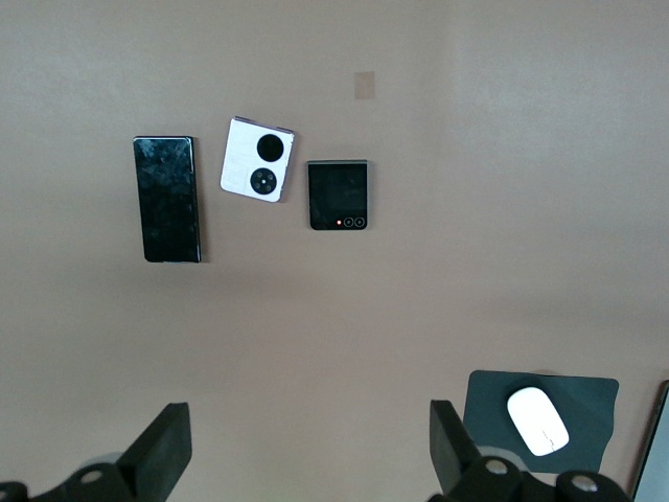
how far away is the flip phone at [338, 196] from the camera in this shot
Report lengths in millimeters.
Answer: 492 millimeters
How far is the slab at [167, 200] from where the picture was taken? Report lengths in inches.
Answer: 19.7 inches
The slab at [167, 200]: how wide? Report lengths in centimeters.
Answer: 7.3 centimeters
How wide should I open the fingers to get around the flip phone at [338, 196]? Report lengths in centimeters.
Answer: 7.1 centimeters
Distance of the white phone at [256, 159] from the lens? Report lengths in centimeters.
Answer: 47.8 centimeters
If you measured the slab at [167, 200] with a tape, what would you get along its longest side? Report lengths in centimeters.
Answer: 15.3 centimeters
